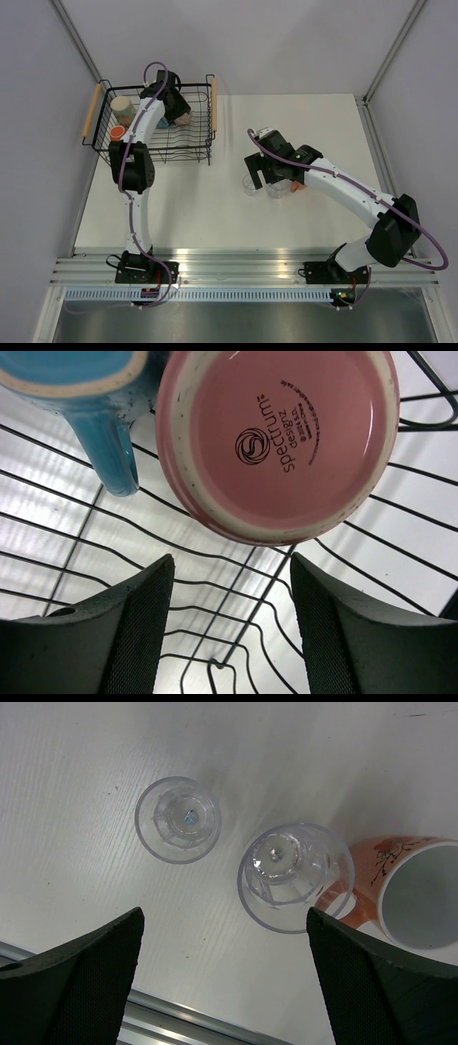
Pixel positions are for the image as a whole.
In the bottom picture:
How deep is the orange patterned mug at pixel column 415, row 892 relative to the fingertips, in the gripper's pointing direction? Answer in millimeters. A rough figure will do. 67
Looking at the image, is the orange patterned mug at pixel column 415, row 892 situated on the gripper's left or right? right
